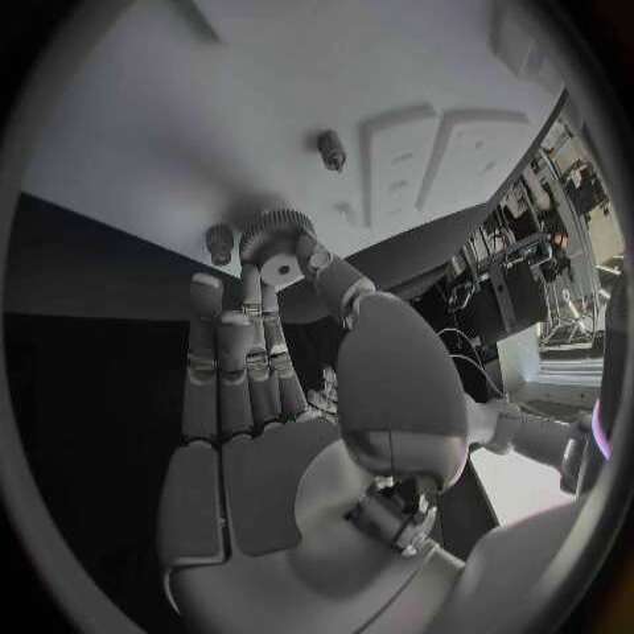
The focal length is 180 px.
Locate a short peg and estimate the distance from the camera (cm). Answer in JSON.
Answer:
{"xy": [221, 241], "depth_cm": 12.0}

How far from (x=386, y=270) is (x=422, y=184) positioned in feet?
0.903

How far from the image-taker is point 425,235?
274mm

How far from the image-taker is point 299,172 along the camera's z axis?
0.350ft

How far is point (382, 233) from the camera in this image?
221 millimetres

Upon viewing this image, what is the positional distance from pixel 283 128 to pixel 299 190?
0.047m

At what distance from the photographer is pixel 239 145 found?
7.6 cm

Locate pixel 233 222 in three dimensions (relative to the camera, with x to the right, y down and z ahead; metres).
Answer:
(-0.063, -0.060, 0.127)

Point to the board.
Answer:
[159,120]

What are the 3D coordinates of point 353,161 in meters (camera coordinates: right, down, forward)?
(0.030, -0.090, 0.109)

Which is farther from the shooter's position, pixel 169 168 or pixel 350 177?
pixel 350 177

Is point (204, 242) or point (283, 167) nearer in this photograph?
point (283, 167)

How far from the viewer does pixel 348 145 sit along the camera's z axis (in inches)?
3.77

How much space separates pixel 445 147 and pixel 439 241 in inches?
11.04

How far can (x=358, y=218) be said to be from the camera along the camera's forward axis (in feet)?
0.583

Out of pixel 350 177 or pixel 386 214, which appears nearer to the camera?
pixel 350 177

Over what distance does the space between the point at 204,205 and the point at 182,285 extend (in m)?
0.116

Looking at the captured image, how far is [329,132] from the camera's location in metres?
0.085

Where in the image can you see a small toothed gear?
(275, 241)

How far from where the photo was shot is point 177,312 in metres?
0.231
